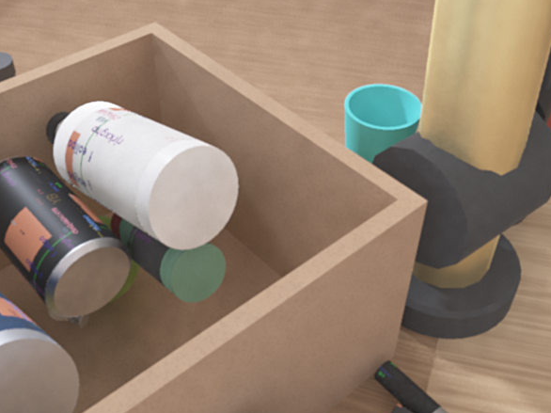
- How far away does the point at (158, 359) sit from the point where this was shot? Report lengths in mm. No need to be exact.
- approximately 550mm
- Which is nearer to us in this shot, the can seen at (50, 236) or the point at (204, 80)?
- the can seen at (50, 236)
- camera to the point at (395, 276) distance pls
Report lengths in mm. No need to be exact.
- approximately 471mm
- Distance of the bottle seen at (174, 263) relative to the point at (302, 122)? Report lengths in mm. No need to be exact.
- approximately 136mm
- camera to the bottle seen at (174, 263) distance pls
Report lengths in mm. No need to be exact.
- approximately 455mm
- How far off is the point at (302, 122) from whoever took this picture? Report lengths in mm. No need to be exact.
- approximately 500mm
- Tell me how far it is between the point at (46, 293) and the can seen at (50, 236). Report lengths in mm. No need to be exact.
- approximately 37mm
- Depth check: is the point at (23, 146) in front of the point at (6, 372) from the camera's point of view?
- no
